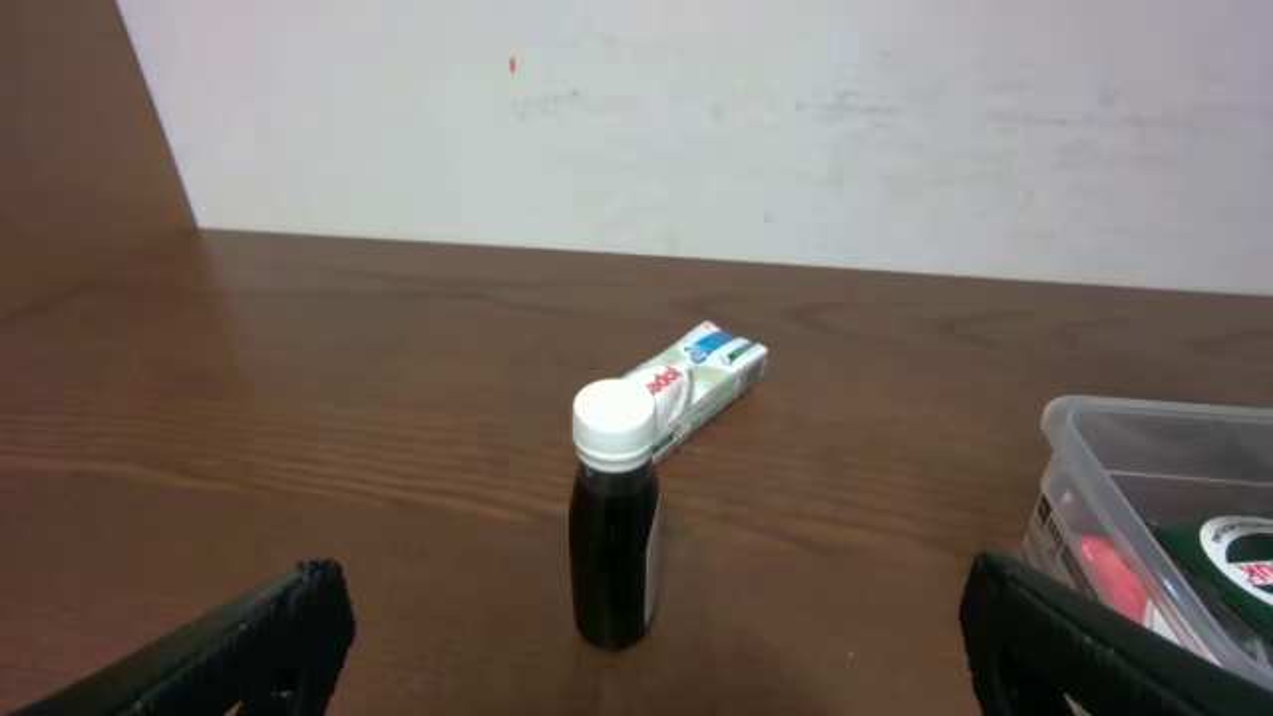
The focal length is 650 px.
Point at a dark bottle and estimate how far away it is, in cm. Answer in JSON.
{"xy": [617, 484], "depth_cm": 23.4}
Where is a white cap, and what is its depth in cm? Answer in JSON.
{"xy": [617, 424], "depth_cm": 22.6}
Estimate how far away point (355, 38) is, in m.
0.555
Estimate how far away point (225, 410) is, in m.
0.405
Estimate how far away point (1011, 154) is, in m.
0.533
